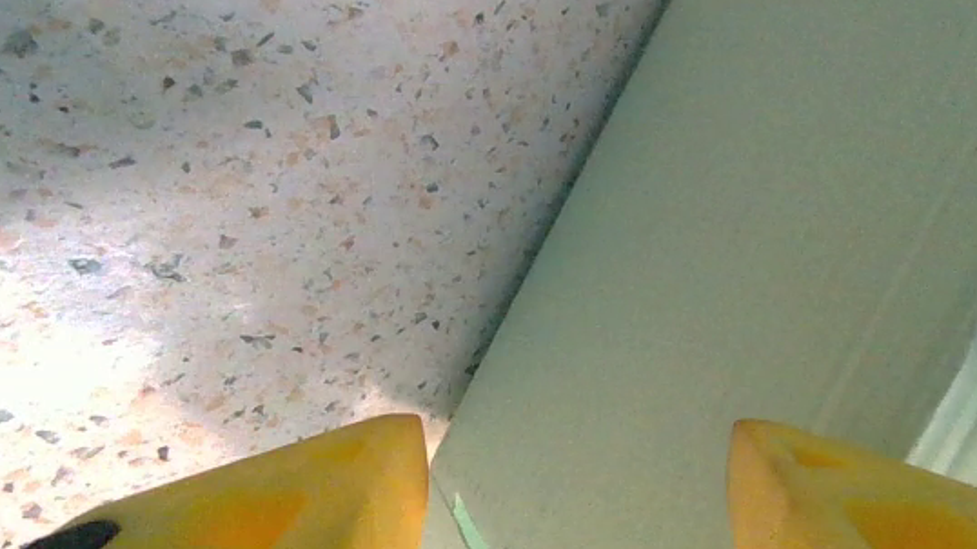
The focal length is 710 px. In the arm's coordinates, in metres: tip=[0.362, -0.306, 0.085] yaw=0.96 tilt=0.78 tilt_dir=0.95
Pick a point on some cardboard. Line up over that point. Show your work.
Cardboard: pixel (854, 109)
Going straight down, the gripper lands at: (323, 251)
Offset right in the picture ≈ 0.065 m
Offset up in the picture ≈ 0.031 m
Picture right, in the arm's axes = (cos(yaw), sin(yaw)) = (cos(0.96), sin(0.96)) = (0.574, 0.819)
Picture up, in the arm's axes = (-sin(yaw), cos(yaw)) = (-0.819, 0.574)
Move = offset right × picture right + offset up × picture up = 0.065 × (0.574, 0.819) + 0.031 × (-0.819, 0.574) = (0.012, 0.071) m
Goal = tip + move = (0.362, -0.306) + (0.012, 0.071) = (0.374, -0.235) m
Distance to move = √(0.012² + 0.071²) = 0.072 m
Lined up to begin with (within 0.02 m)? 0.072 ≥ 0.02, so no
